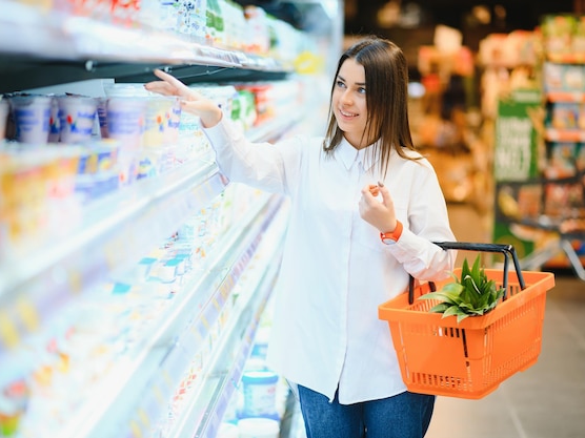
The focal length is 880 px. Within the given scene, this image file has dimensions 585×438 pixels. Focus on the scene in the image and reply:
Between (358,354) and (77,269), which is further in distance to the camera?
(358,354)

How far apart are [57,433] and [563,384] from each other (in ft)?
13.5

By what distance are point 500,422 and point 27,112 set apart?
354 cm

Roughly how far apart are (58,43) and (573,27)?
771 cm

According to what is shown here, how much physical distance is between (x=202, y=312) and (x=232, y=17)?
139 centimetres

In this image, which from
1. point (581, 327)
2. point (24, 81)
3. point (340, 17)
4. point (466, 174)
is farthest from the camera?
point (466, 174)

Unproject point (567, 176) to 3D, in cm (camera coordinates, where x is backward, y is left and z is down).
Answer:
(-759, -237, -36)

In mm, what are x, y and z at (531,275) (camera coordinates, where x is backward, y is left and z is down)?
(-2678, -727, 172)

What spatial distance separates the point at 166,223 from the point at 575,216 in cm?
640

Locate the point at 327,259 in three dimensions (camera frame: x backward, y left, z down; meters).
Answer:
(-2.45, -0.10, 0.11)

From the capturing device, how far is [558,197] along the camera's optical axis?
25.0ft

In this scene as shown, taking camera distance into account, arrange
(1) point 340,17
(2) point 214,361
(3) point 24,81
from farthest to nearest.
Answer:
1. (1) point 340,17
2. (2) point 214,361
3. (3) point 24,81

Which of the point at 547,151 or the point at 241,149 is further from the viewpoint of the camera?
the point at 547,151

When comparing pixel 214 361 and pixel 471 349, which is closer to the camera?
pixel 471 349

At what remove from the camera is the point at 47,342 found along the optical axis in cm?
144

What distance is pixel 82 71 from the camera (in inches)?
75.6

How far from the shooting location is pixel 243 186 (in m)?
3.41

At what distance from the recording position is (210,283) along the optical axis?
2403mm

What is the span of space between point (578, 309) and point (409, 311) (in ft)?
16.2

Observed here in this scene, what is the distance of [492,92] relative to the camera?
10510 millimetres

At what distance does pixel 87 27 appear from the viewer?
126 centimetres

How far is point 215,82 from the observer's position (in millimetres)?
3766

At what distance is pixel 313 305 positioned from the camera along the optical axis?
2.48 meters
